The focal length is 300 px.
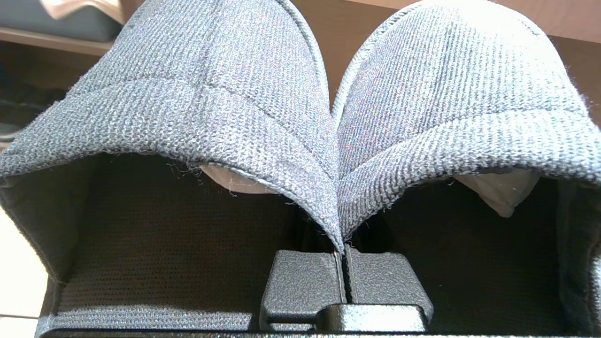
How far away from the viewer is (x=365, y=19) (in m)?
0.632
